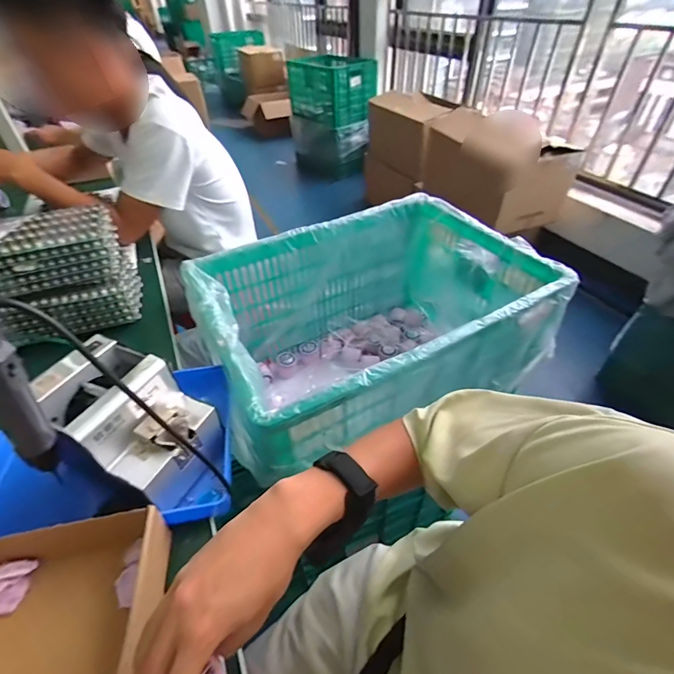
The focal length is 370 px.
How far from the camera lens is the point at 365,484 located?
31.8 cm

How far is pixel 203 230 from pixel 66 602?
0.883 meters

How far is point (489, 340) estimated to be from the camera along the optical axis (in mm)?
655

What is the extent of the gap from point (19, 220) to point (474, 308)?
3.249 feet

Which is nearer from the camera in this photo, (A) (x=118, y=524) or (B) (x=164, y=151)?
(A) (x=118, y=524)

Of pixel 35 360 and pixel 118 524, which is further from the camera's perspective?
pixel 35 360

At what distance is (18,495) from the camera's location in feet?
1.570

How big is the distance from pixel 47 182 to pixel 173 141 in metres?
0.301

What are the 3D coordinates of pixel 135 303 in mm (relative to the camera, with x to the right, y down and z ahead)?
(-408, -68, 747)

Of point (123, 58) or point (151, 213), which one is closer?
point (123, 58)

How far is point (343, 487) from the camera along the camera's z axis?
317 millimetres

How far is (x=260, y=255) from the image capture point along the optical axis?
84.5cm

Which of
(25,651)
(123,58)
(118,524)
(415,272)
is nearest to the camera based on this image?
(25,651)

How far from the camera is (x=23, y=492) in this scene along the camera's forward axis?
1.586ft

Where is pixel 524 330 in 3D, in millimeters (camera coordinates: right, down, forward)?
(356, -13, 698)

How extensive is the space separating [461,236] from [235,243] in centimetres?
66.3

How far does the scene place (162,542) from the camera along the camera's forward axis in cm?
40.0

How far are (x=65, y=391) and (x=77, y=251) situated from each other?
0.314 meters

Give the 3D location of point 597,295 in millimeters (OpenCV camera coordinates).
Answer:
(1354, -217, 1914)

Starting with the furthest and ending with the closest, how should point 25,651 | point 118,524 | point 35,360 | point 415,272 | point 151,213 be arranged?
point 415,272 → point 151,213 → point 35,360 → point 118,524 → point 25,651

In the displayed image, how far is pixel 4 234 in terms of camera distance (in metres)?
0.629

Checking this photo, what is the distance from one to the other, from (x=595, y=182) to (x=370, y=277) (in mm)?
1544

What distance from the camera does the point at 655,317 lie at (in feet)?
3.981
